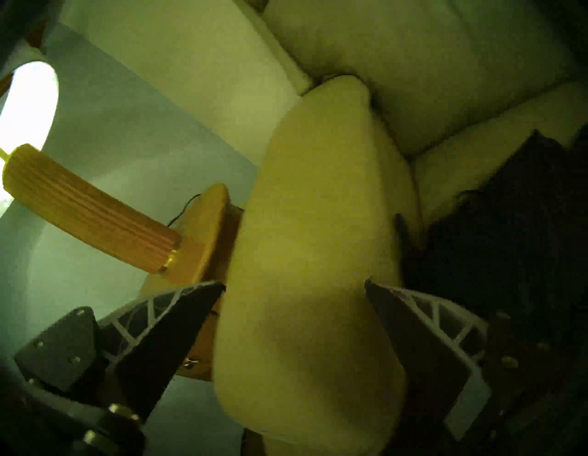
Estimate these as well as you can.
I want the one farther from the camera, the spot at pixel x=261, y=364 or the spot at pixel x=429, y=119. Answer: The spot at pixel x=429, y=119.
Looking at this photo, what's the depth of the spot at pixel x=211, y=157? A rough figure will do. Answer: ~115 centimetres.
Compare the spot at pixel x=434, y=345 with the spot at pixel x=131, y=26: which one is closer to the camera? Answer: The spot at pixel x=434, y=345.
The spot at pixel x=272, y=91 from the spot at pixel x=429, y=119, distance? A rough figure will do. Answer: ~81 centimetres.
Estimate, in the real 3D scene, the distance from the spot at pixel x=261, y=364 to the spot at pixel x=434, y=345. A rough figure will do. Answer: ~12 centimetres.
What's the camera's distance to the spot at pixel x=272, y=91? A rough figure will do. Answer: ~95 centimetres.
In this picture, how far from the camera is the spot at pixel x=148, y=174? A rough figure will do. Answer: ~89 centimetres.
